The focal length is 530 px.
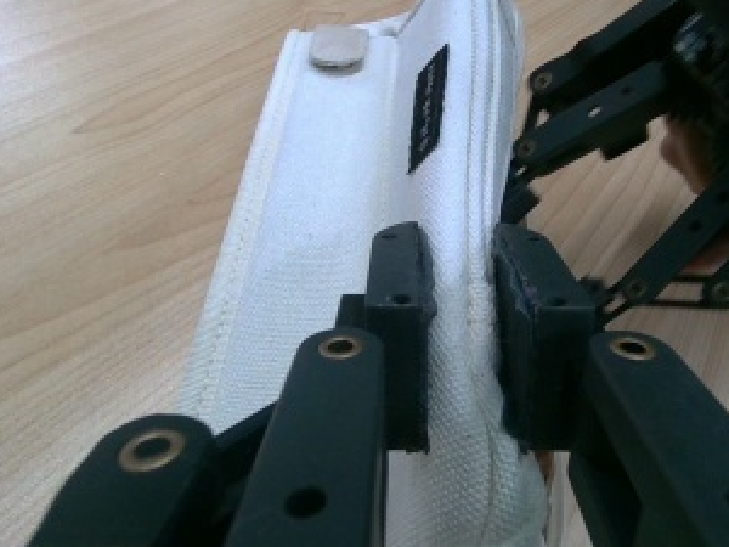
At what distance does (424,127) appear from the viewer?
15.3cm

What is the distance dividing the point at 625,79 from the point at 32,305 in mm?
197

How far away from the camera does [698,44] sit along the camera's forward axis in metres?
0.135

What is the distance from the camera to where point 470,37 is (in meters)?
0.159

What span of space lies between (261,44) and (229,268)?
0.140 metres

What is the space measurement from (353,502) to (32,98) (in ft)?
0.773

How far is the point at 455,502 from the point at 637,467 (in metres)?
0.038

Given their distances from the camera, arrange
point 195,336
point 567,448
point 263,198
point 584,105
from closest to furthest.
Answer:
point 567,448
point 584,105
point 195,336
point 263,198

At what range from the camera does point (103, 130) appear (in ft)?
0.730

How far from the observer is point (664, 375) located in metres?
0.065

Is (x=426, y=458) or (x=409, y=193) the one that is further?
(x=409, y=193)

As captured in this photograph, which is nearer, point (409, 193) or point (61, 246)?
point (409, 193)

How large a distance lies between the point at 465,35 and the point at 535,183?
0.358 feet

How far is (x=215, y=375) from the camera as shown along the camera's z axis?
0.550ft

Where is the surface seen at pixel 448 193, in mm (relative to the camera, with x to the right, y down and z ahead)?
(20, -19, 123)

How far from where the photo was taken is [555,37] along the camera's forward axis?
32.8 cm

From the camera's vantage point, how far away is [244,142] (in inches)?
9.13

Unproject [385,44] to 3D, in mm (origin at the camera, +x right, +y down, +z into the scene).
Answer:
(10, -100, 231)

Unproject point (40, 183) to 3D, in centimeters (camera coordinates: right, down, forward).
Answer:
(-11.6, -3.3, 20.4)

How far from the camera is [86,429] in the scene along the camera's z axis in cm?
16.2

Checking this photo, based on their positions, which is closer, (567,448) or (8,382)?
(567,448)

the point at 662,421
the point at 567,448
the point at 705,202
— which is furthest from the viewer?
the point at 705,202

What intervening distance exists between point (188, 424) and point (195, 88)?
212 millimetres
